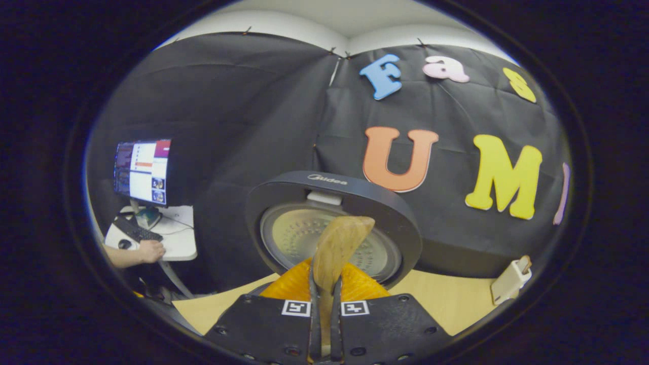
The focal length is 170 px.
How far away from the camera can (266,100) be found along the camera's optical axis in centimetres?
71.2

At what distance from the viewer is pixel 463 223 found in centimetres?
44.8

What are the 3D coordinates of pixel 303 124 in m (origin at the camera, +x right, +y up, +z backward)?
(-0.096, 0.440, -0.816)

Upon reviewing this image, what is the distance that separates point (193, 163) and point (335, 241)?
40.34 inches

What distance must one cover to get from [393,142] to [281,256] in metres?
0.676

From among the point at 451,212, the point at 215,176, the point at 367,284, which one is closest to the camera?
the point at 367,284

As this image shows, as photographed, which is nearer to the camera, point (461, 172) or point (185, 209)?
point (461, 172)

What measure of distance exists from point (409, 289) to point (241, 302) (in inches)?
22.72

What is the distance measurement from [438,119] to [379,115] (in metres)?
0.290

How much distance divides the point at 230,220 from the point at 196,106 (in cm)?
85.1

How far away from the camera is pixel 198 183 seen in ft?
2.576

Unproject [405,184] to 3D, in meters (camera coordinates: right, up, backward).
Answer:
(0.340, 0.062, -0.620)

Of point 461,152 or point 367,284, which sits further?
point 461,152

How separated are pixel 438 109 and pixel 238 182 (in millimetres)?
1048

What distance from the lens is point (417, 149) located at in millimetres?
579

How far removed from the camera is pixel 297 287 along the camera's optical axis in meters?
0.094

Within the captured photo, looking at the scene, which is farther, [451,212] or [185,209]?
[185,209]

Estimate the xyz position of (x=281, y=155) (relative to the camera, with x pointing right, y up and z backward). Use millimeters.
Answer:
(-211, 249, -828)

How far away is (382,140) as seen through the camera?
2.247 ft

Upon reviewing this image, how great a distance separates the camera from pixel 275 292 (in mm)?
86

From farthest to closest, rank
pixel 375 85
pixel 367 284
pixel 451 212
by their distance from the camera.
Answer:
pixel 375 85 > pixel 451 212 > pixel 367 284

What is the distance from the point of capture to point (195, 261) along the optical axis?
0.777m

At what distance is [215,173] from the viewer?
80.2cm
